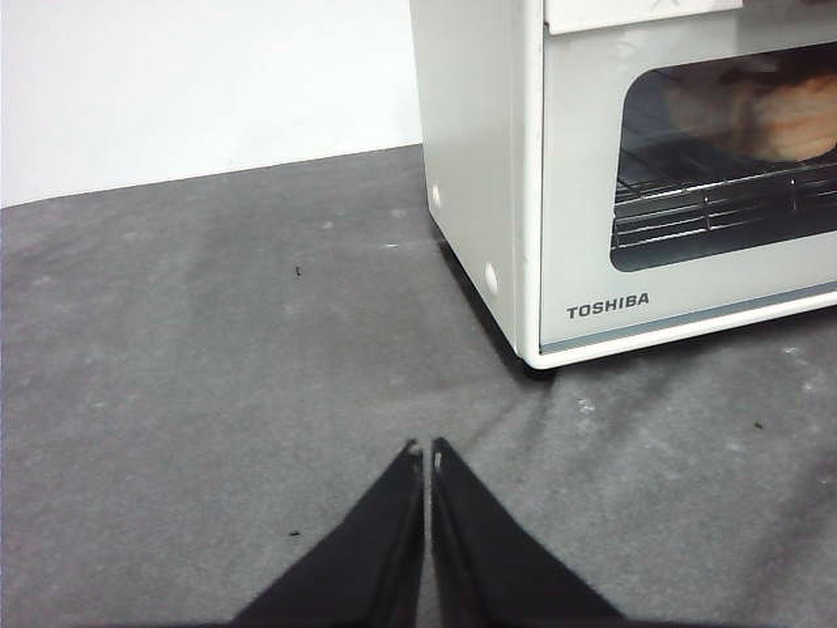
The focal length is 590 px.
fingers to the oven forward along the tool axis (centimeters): 14
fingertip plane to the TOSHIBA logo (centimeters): 15
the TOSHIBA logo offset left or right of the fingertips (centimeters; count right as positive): 9
